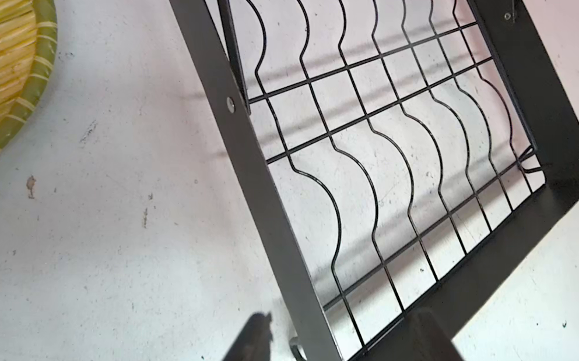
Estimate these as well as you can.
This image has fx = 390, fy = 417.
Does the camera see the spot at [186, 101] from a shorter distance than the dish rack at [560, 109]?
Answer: yes
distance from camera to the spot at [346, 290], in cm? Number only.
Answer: 26.9
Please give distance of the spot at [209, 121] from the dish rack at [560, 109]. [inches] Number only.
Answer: 11.6
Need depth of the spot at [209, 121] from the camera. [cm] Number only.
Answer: 25.9
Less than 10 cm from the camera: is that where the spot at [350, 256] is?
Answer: no
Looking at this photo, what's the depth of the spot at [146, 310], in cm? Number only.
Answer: 23.6
